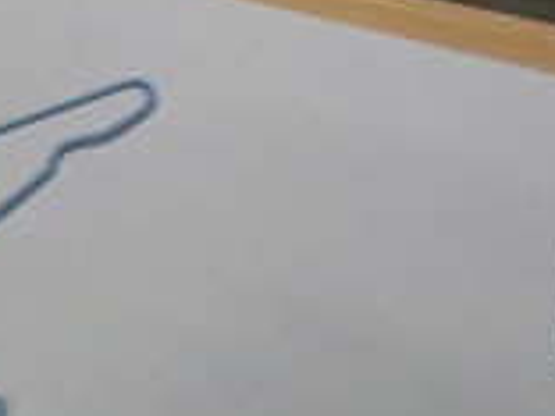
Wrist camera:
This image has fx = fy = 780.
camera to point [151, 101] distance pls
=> around 40.8 centimeters
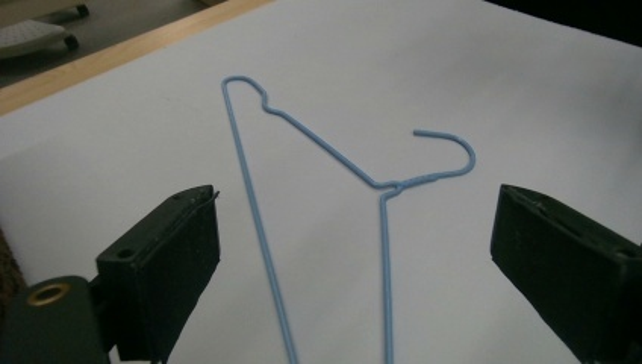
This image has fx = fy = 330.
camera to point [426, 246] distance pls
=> around 23.7 centimeters
